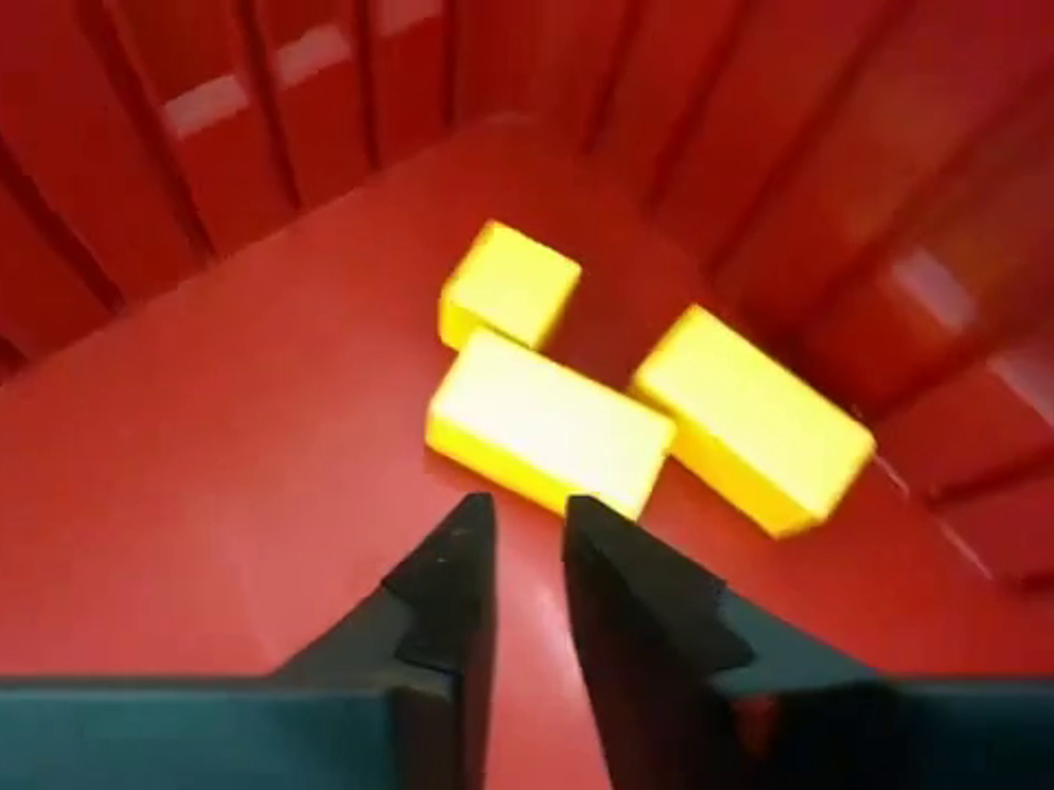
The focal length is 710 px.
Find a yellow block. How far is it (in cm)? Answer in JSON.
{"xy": [530, 424], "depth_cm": 19.2}
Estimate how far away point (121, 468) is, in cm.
20.8
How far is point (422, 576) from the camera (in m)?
0.08
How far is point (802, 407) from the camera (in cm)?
19.6
